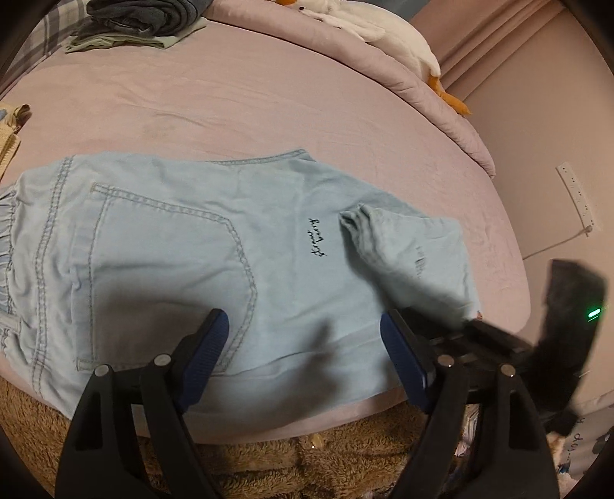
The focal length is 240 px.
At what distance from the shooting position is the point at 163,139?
0.162 m

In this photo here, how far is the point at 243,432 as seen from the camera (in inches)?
4.38

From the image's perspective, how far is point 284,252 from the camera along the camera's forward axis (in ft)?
0.557

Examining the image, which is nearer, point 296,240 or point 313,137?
point 296,240

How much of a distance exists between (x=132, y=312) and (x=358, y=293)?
0.163 m

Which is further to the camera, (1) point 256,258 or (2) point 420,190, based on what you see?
(2) point 420,190

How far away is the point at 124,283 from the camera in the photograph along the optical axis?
9.6 centimetres

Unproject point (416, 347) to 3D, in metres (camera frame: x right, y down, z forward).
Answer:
(0.041, 0.037, 0.078)

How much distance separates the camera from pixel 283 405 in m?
0.128

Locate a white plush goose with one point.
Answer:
(368, 27)

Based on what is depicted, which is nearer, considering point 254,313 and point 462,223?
point 254,313

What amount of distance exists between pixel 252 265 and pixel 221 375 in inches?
2.86

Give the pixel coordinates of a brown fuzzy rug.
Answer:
(268, 461)

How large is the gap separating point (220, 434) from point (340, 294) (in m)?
0.134

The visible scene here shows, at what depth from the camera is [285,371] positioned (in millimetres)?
137

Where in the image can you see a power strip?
(576, 195)

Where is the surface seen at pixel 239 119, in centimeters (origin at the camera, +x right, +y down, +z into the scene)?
(-7.2, -13.7, 21.3)

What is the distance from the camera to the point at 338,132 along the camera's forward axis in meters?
0.290

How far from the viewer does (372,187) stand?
22.8 centimetres

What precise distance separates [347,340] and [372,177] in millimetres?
199
